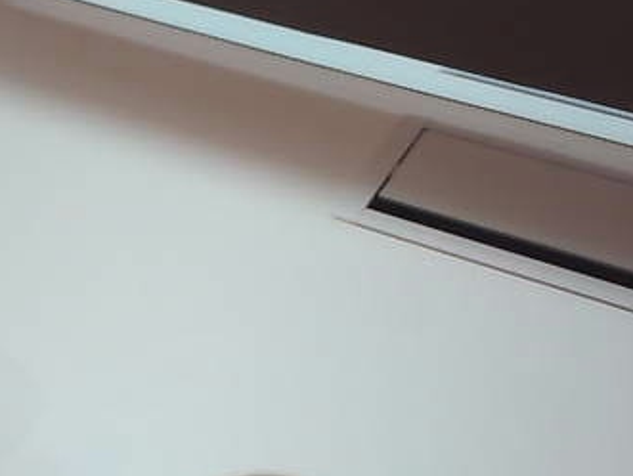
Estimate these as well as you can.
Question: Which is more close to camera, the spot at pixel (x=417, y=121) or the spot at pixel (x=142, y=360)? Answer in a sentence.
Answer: Depth-wise, of the spot at pixel (x=417, y=121) and the spot at pixel (x=142, y=360), the nearer is the spot at pixel (x=142, y=360).

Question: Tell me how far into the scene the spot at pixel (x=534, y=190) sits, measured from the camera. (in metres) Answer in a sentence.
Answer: The distance between the lens and the spot at pixel (x=534, y=190) is 0.434m.

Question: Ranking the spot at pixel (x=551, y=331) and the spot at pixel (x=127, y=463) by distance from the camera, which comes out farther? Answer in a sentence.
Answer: When the spot at pixel (x=551, y=331) and the spot at pixel (x=127, y=463) are compared by camera distance, the farther is the spot at pixel (x=551, y=331).

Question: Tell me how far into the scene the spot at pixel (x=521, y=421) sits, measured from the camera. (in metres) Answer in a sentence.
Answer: As far as I can tell, the spot at pixel (x=521, y=421) is 0.300m from the camera.

